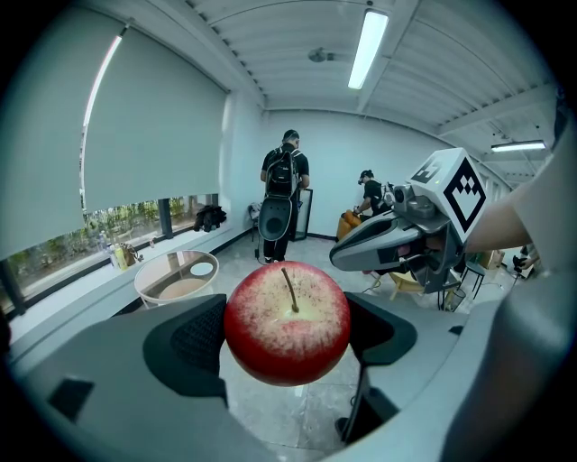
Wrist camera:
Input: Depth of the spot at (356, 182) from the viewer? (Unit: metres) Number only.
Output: 2.691
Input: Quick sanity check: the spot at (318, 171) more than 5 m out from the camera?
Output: No
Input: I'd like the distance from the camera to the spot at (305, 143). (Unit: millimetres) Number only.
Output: 2686
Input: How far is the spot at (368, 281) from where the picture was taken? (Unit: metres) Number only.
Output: 1.657
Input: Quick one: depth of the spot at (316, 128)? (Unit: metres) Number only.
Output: 2.554
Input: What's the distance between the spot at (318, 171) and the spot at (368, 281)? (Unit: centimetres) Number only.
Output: 232.8
